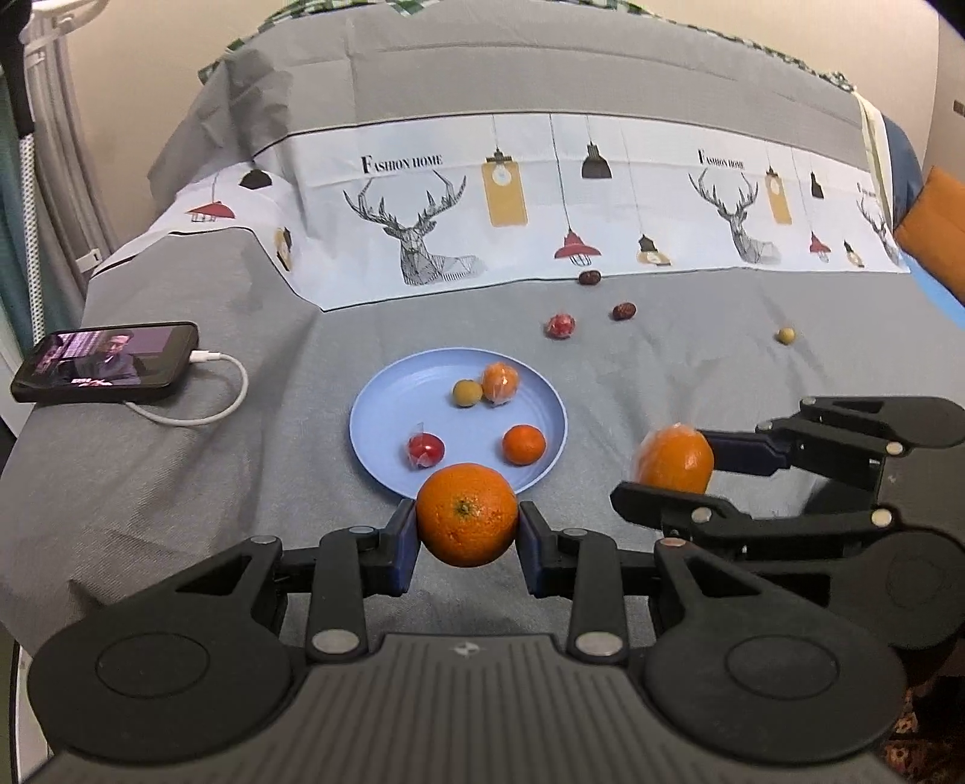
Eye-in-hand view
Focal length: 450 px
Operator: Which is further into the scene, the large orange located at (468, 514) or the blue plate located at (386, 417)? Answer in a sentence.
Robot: Of the large orange located at (468, 514) and the blue plate located at (386, 417), the one farther from the camera is the blue plate.
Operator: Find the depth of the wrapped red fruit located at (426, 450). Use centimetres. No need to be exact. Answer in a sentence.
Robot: From the lens, the wrapped red fruit located at (426, 450) is about 38 centimetres away.
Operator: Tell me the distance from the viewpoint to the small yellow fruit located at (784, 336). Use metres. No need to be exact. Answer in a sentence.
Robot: The small yellow fruit located at (784, 336) appears at a camera distance of 0.52 metres.
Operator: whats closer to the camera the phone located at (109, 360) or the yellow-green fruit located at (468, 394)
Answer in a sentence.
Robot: The phone located at (109, 360) and the yellow-green fruit located at (468, 394) differ in depth, and the closer of them is the phone.
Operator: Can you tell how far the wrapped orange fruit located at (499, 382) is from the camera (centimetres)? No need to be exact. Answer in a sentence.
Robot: The wrapped orange fruit located at (499, 382) is at a depth of 43 centimetres.
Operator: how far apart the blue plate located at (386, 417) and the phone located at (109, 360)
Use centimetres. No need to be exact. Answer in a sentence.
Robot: From the blue plate located at (386, 417) to the phone located at (109, 360) it is 26 centimetres.
